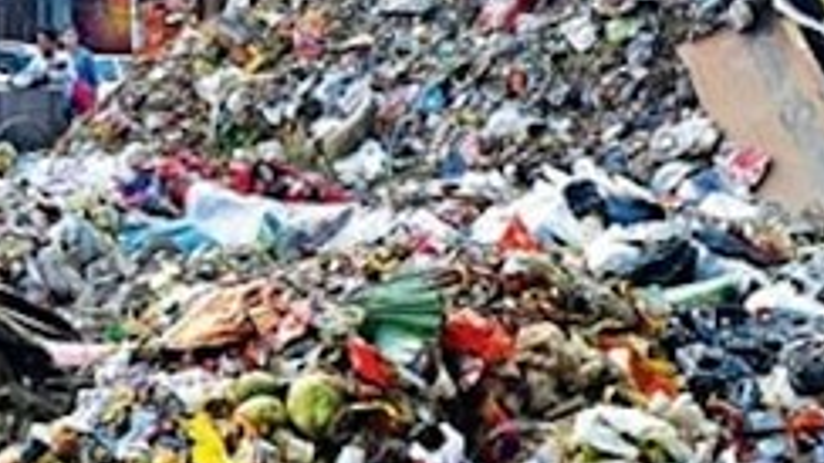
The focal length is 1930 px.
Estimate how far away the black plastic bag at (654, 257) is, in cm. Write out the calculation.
Opposite edges: (619, 272), (699, 258)
Physical size ~ 27.8 cm
Apparent size = sqrt((699 - 619)**2 + (272 - 258)**2) = 81 px
Depth = focal length * physical size / apparent size = 1930 * 27.8 / 81 = 662.4 cm
